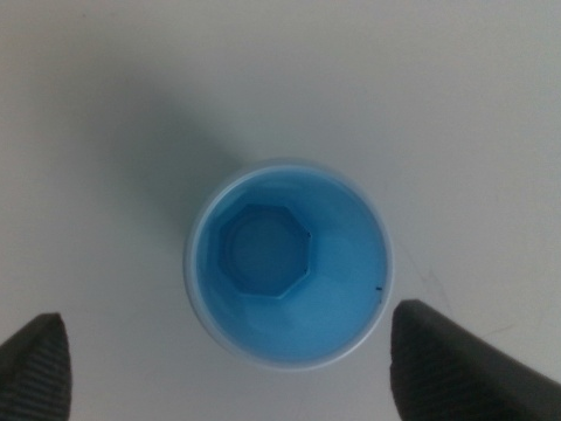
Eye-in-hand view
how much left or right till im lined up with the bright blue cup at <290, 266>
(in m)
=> Right: 0.032 m
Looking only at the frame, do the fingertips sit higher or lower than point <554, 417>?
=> Higher
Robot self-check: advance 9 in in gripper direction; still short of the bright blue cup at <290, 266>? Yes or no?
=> No
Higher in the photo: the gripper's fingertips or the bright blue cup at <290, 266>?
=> The bright blue cup at <290, 266>
